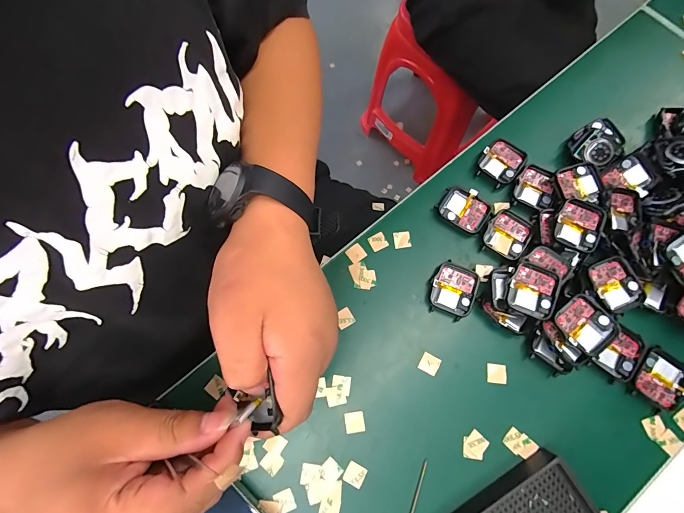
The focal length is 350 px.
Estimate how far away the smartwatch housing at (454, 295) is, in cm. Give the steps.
Opposite edges: (451, 262), (430, 311)
True size ≈ 4.8 cm
Size in the image = √((451 - 430)² + (311 - 262)²) = 53 px
Depth = focal length × true size / size in the image = 350 × 4.8 / 53 = 31.7 cm
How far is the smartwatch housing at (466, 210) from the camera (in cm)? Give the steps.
Opposite edges: (443, 195), (485, 222)
True size ≈ 4.7 cm
Size in the image = √((485 - 443)² + (222 - 195)²) = 50 px
Depth = focal length × true size / size in the image = 350 × 4.7 / 50 = 32.9 cm
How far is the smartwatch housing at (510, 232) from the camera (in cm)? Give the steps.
Opposite edges: (487, 223), (526, 246)
True size ≈ 4.2 cm
Size in the image = √((526 - 487)² + (246 - 223)²) = 45 px
Depth = focal length × true size / size in the image = 350 × 4.2 / 45 = 32.7 cm
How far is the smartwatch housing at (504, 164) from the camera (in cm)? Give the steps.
Opposite edges: (521, 150), (496, 188)
True size ≈ 4.4 cm
Size in the image = √((521 - 496)² + (188 - 150)²) = 45 px
Depth = focal length × true size / size in the image = 350 × 4.4 / 45 = 34.2 cm
